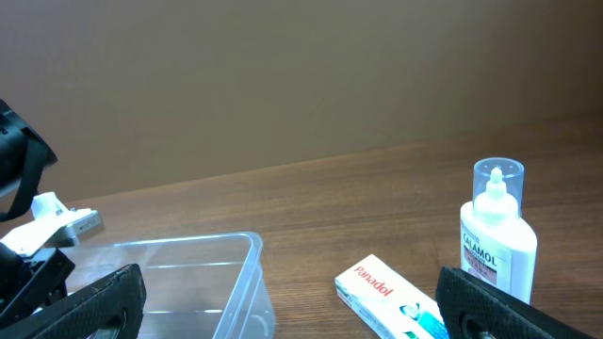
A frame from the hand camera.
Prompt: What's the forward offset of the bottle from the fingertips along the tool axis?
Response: 10.0 cm

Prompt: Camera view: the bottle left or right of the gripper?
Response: right

